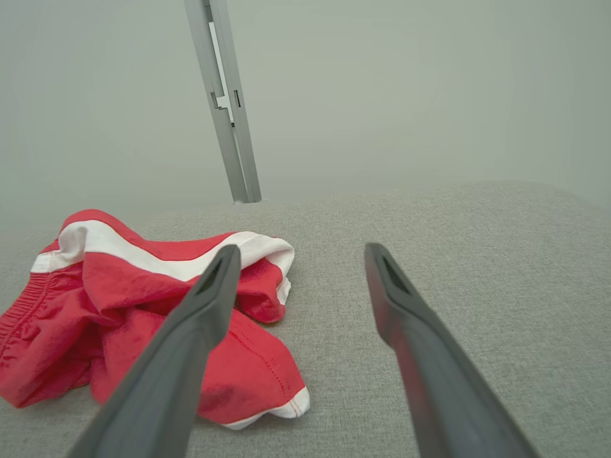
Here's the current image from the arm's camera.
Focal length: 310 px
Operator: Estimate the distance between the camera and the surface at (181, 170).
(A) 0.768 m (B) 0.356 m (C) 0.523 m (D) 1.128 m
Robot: (A)
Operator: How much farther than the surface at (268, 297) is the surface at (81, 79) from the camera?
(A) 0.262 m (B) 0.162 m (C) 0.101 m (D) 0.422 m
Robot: (D)
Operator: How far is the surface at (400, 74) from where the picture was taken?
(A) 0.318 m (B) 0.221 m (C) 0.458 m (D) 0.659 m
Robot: (D)
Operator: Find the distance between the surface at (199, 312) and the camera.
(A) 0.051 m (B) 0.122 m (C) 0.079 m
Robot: (C)
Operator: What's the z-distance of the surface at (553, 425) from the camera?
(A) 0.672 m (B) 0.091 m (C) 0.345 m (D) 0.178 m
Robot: (D)
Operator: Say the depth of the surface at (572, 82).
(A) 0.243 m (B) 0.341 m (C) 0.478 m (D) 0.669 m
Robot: (D)
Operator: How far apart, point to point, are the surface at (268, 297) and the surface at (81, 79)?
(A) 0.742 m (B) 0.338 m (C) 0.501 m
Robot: (A)
